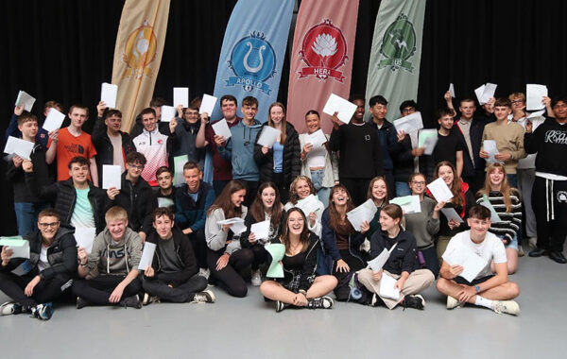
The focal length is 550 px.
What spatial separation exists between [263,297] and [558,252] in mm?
3008

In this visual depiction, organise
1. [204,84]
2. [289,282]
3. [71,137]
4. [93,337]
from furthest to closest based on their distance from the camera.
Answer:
[204,84]
[71,137]
[289,282]
[93,337]

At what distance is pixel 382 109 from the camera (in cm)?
558

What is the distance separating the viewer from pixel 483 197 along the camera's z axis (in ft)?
16.1

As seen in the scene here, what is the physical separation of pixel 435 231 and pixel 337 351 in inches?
78.3

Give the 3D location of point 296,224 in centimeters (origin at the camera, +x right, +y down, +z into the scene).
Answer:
(10, 34, 416)

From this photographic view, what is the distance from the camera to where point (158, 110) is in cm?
550

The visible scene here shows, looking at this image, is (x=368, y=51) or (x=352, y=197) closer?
(x=352, y=197)

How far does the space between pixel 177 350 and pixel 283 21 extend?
3882 millimetres

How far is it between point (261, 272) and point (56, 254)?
173cm

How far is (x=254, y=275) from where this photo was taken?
482 centimetres

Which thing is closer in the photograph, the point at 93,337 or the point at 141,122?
the point at 93,337

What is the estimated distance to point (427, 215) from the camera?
4.85 m

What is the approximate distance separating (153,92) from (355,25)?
2.42 meters

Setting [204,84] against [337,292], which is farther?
[204,84]

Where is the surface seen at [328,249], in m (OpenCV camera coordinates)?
(0.37, 0.57, 4.50)

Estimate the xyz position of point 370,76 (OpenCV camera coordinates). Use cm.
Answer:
(97, -114, 611)

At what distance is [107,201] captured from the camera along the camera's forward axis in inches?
180

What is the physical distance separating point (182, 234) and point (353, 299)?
1.44 meters

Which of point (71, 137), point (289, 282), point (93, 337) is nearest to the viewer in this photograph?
point (93, 337)

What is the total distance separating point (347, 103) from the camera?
5047 millimetres

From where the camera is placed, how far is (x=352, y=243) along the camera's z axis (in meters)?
4.55

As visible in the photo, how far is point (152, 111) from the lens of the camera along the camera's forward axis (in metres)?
5.21
